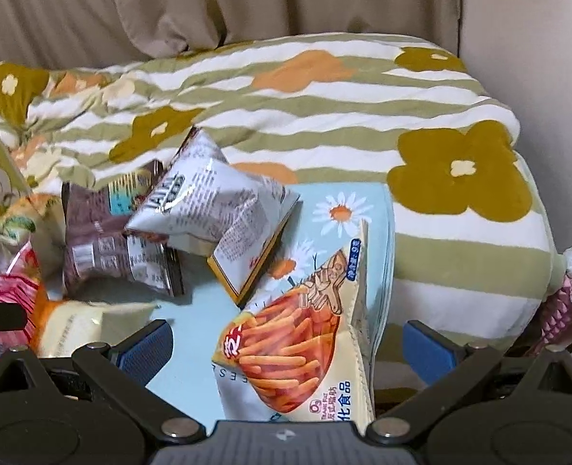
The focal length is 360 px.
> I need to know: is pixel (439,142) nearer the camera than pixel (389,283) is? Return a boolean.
false
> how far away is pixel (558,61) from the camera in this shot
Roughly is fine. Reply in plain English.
56 cm.
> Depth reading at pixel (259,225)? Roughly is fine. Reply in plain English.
Roughly 25 cm.
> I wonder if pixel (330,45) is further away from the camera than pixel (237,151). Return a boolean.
true
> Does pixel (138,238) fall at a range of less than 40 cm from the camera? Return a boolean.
true
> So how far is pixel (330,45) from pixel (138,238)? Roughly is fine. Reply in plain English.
92 cm
